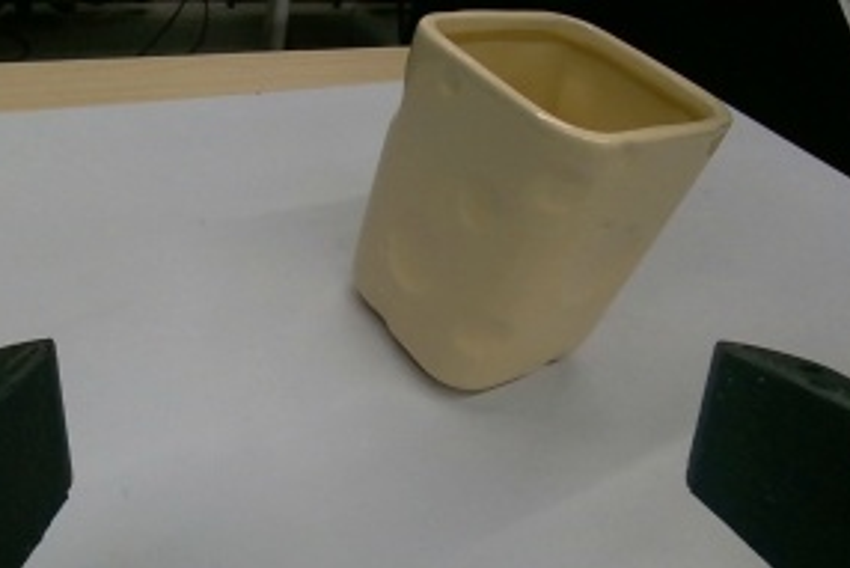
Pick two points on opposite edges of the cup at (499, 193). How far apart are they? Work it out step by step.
Physical size ~ 9.9 cm
Edge pixels: (390, 128), (632, 273)
Apparent size = sqrt((632 - 390)**2 + (273 - 128)**2) = 282 px
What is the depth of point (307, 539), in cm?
19.5
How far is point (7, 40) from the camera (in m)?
1.64
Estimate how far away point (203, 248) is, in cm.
27.9
